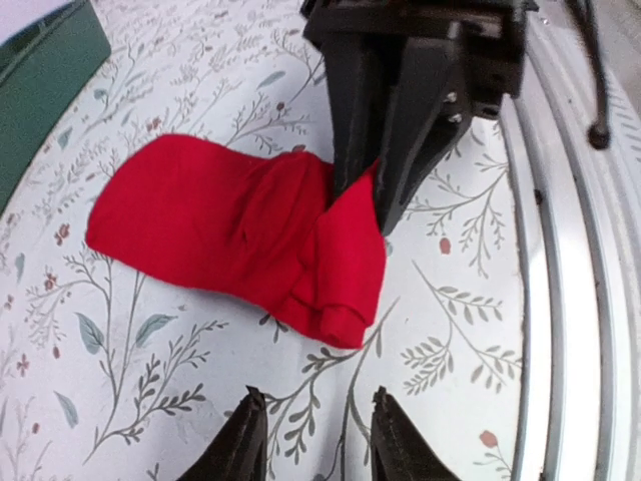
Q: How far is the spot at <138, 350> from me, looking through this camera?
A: 5.7 in, roughly.
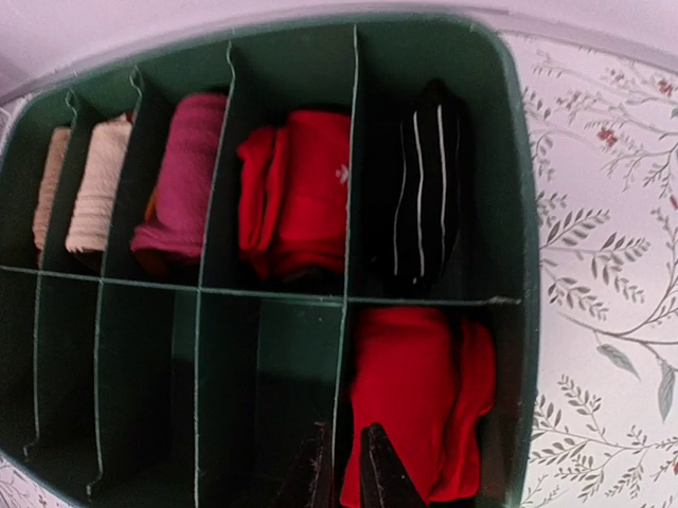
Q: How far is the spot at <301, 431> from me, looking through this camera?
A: 7.2 in, roughly.
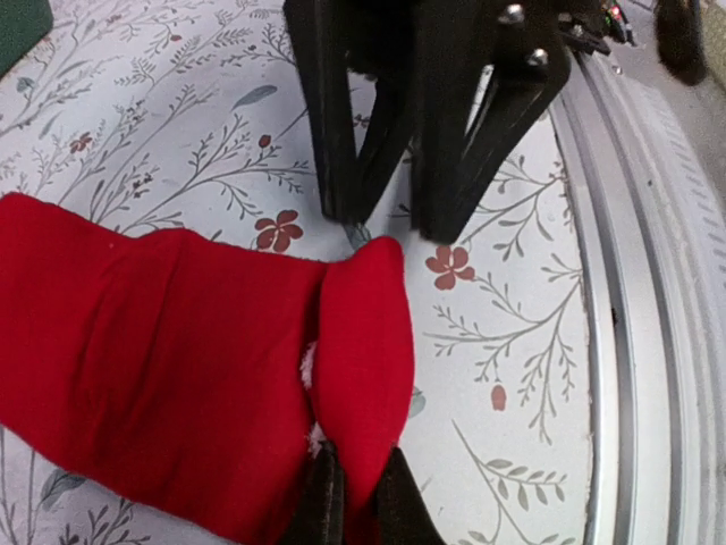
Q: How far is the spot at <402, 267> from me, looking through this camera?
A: 4.5 in, roughly.
